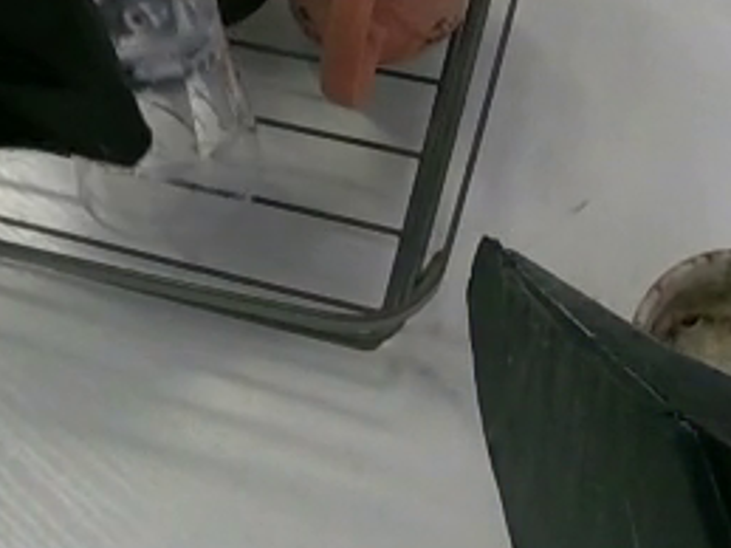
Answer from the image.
[request] So how far away from us is the spot at (221, 309) in this picture in inches? Just the number.
[reply] 15.7
[request] depth of the spot at (447, 348)
Report lengths in inches. Just the number.
[reply] 15.7
[request] Which of these two is further from the camera: the spot at (580, 481), the spot at (105, 394)?
[reply] spot at (105, 394)
[request] Find the depth of the spot at (464, 481). Report lengths in inches. Just the number.
[reply] 15.1
